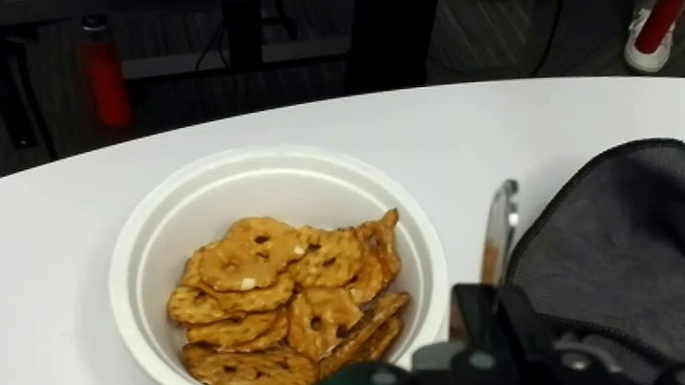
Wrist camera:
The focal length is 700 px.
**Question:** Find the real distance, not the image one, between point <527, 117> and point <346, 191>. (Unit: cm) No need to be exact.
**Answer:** Roughly 18 cm.

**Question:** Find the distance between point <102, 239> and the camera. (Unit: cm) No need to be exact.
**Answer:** I'd say 40 cm.

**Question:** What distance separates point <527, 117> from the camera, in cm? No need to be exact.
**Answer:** That's 49 cm.

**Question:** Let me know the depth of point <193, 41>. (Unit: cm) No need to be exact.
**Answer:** It's roughly 167 cm from the lens.

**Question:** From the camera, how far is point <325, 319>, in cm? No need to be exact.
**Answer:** About 34 cm from the camera.

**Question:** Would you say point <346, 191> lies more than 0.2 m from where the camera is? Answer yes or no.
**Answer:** yes

